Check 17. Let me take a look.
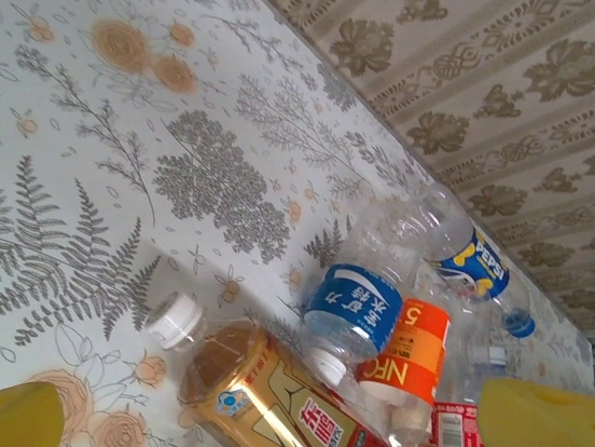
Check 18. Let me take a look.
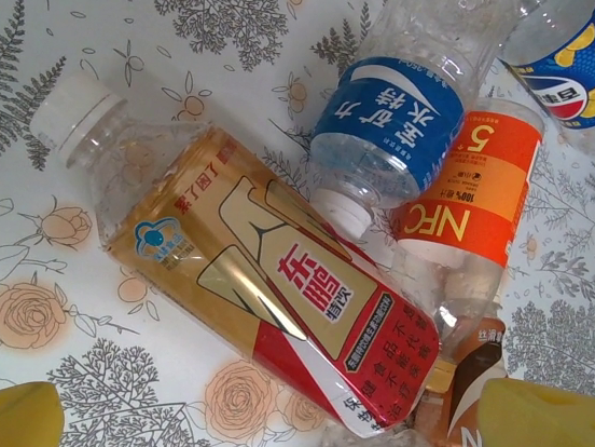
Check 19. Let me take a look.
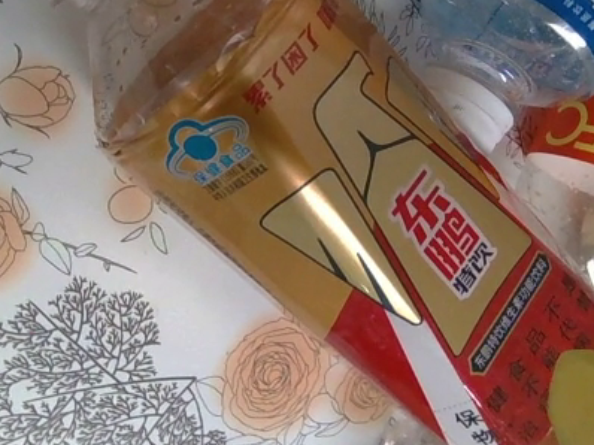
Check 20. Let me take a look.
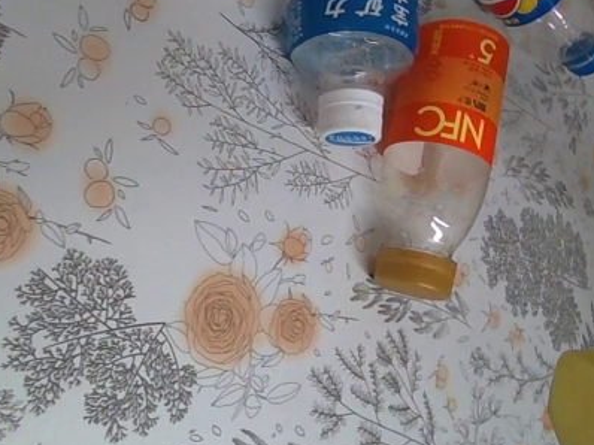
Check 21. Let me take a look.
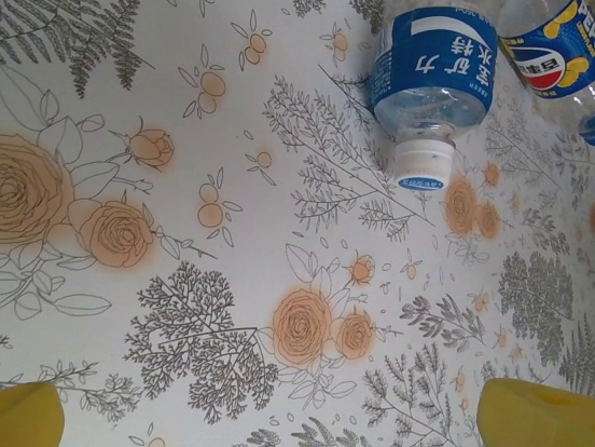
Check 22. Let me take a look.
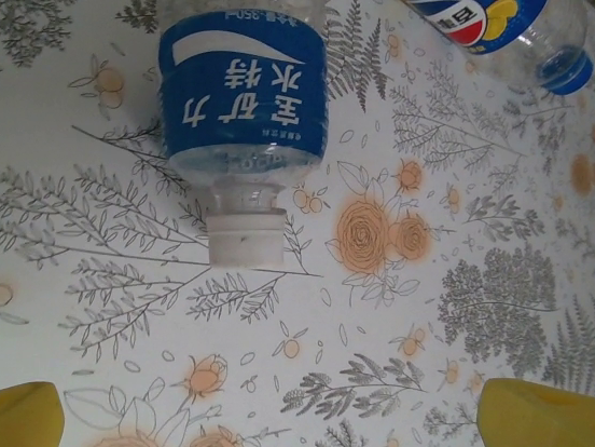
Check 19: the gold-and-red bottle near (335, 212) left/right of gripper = Right
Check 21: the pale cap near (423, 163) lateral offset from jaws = Right 8.4 centimetres
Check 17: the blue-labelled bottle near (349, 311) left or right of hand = Right
